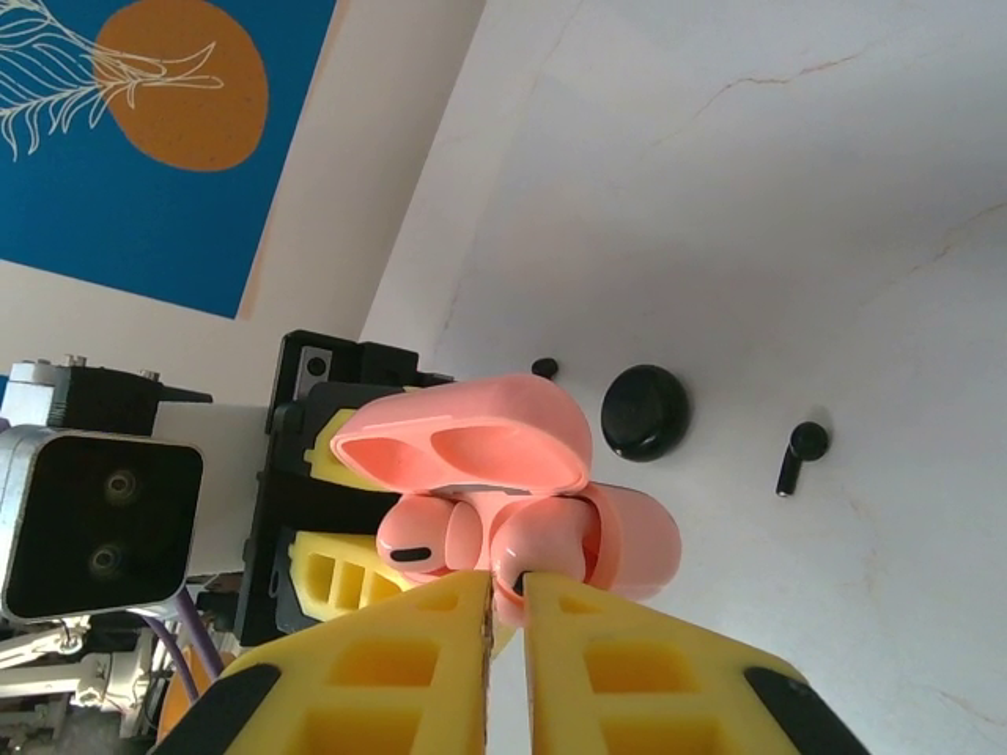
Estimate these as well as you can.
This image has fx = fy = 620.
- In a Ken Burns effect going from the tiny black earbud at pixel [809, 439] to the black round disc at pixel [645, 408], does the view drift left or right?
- Left.
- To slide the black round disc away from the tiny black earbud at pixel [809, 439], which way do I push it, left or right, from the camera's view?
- Left.
